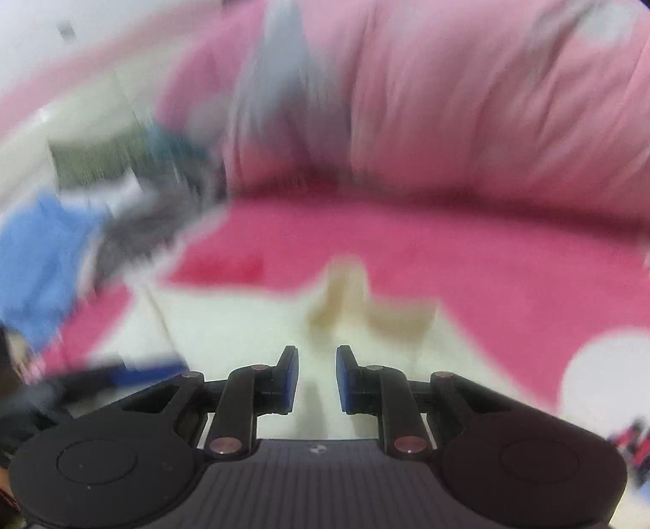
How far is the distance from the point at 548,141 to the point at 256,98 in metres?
0.264

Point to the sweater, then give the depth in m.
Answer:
(236, 327), 0.215 m

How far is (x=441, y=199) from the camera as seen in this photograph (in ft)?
0.929

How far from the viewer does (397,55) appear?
0.199 metres

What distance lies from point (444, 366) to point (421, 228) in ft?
0.512

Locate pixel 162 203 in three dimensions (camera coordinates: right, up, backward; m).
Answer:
(-0.226, 0.087, -0.398)

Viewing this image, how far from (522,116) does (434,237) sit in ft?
0.415

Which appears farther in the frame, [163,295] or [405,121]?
[163,295]

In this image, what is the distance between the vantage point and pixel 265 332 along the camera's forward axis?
0.205m

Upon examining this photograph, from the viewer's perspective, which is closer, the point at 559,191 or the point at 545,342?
the point at 545,342

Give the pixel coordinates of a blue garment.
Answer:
(37, 258)

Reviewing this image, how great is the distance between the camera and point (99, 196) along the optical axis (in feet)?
1.447

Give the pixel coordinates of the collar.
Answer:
[346,292]

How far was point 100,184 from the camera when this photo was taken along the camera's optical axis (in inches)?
21.02

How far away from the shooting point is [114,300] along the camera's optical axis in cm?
32.6

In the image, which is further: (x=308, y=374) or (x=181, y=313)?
(x=181, y=313)

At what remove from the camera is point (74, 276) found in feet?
1.118

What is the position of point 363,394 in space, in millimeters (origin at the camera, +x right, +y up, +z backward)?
(12, -38, -88)

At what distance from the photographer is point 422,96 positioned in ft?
0.669

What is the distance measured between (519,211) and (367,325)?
0.182 m
